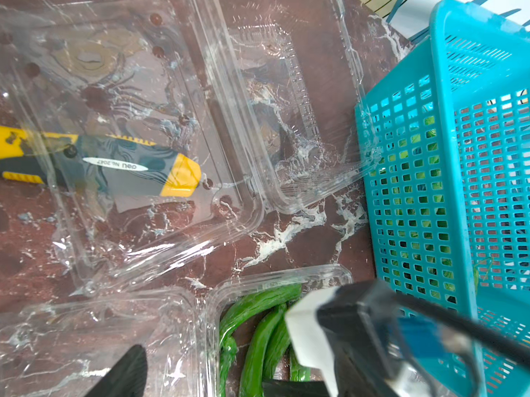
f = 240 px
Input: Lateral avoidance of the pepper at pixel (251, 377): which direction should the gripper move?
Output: left
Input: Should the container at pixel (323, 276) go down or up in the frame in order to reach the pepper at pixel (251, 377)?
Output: down
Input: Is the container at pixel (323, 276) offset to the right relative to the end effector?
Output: yes
